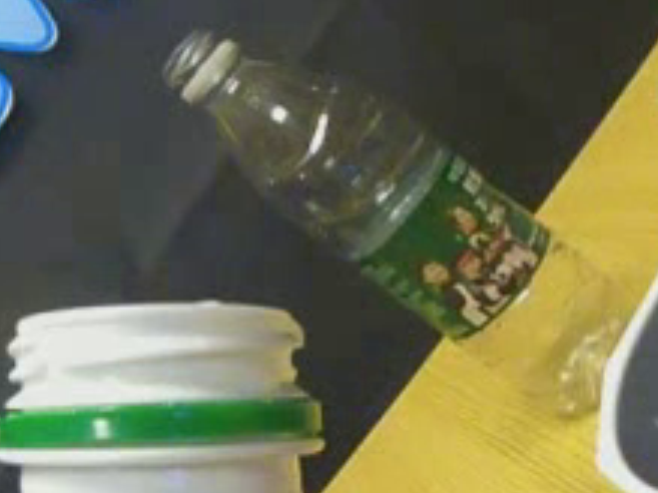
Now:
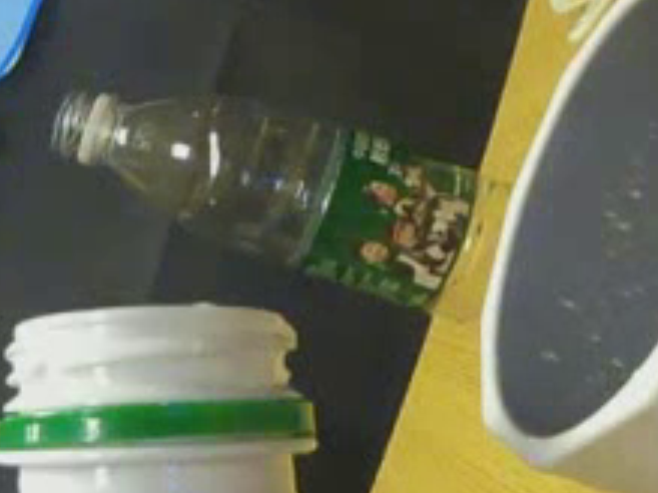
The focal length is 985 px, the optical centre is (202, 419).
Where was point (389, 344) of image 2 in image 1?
[382, 354]
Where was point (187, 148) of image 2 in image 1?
[286, 116]
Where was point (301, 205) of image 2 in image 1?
[379, 207]
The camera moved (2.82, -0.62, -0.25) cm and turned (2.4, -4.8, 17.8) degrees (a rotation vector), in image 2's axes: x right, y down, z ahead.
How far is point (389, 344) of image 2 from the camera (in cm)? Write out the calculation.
Match in image 1: (382, 354)
Lens distortion: too large to triangulate
Depth by eye ~ 72.9 cm
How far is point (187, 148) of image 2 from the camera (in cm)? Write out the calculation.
Match in image 1: (286, 116)
Lens distortion: too large to triangulate
Depth by eye ~ 34.2 cm
